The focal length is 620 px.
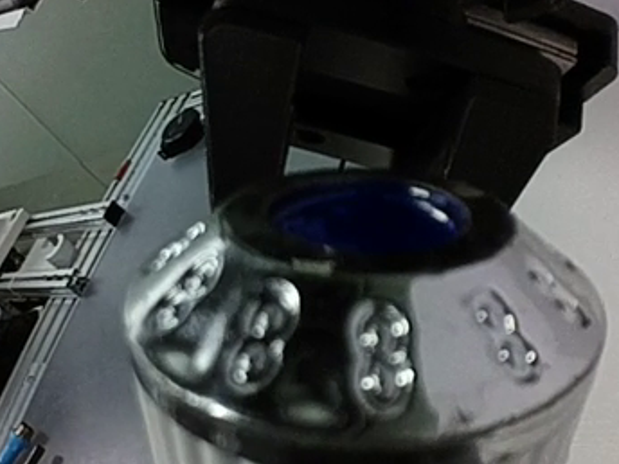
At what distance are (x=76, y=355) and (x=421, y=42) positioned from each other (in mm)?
701

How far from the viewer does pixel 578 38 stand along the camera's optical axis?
12.2 cm

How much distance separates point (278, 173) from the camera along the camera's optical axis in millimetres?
113

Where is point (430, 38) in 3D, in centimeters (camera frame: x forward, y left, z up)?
(11.2, -2.3, 3.7)

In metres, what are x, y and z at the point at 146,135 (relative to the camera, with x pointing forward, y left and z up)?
(0.997, 0.270, 0.159)

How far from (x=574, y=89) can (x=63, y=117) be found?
70.68 inches

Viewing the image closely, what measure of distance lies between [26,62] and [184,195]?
1.070 meters

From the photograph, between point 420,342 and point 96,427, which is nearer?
point 420,342

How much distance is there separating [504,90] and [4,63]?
1.790 meters

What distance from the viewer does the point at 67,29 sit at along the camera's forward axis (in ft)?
4.696

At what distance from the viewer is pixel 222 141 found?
0.111 m

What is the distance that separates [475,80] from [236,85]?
0.147 ft

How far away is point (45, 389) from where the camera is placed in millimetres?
707

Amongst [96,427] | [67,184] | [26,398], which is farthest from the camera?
[67,184]

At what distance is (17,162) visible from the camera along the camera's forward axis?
193.2 centimetres

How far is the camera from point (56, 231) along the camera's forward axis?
93.7cm

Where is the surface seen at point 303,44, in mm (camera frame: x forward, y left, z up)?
(107, 1, 34)

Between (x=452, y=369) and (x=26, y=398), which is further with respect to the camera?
(x=26, y=398)

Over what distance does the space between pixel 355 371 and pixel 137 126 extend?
1.694 m

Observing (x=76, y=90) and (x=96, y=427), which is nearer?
(x=96, y=427)

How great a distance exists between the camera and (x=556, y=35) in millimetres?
122

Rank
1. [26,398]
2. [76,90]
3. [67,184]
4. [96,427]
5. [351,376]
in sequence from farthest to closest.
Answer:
[67,184] > [76,90] > [26,398] > [96,427] > [351,376]

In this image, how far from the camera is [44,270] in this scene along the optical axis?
2.844 feet
